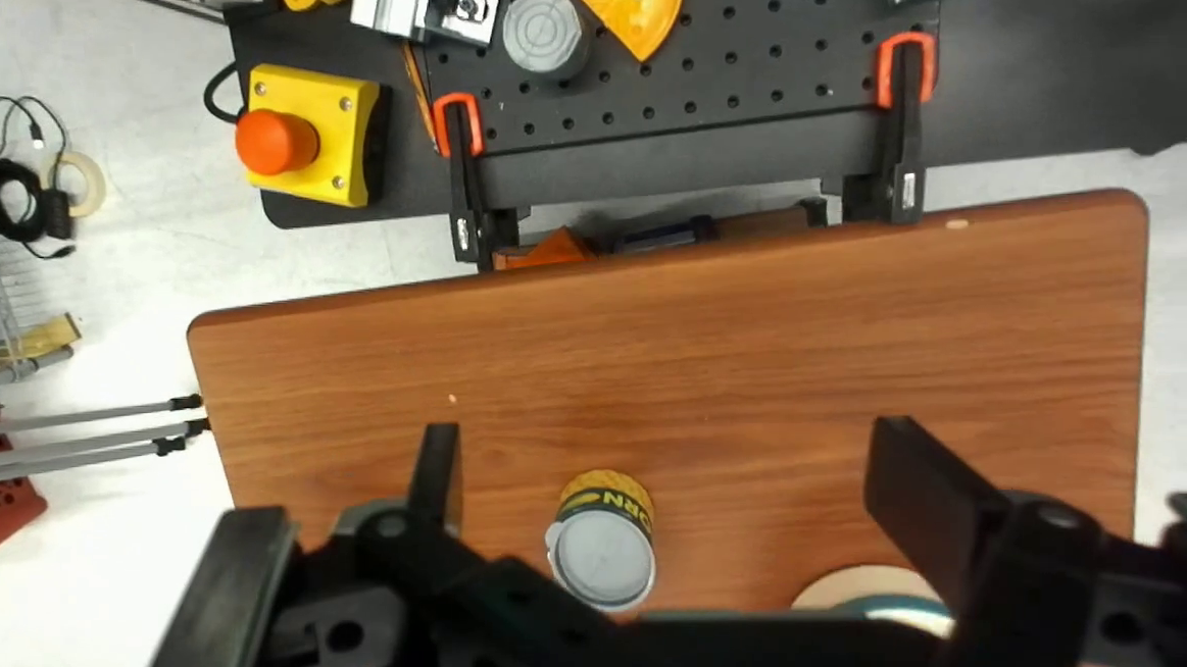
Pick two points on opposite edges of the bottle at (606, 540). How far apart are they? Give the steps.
True size ≈ 6.7 cm
Edges: (545, 545), (653, 537)
Apparent size = sqrt((653 - 545)^2 + (545 - 537)^2) = 108 px
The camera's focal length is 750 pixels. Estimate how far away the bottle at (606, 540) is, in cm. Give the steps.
Distance = focal length * true size / apparent size = 750 * 6.7 / 108 = 46.5 cm
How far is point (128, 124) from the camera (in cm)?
131.8
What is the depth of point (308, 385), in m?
0.525
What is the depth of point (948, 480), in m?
0.133
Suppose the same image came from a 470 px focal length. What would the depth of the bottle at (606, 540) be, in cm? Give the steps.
Distance = focal length * true size / apparent size = 470 * 6.7 / 108 = 29.2 cm
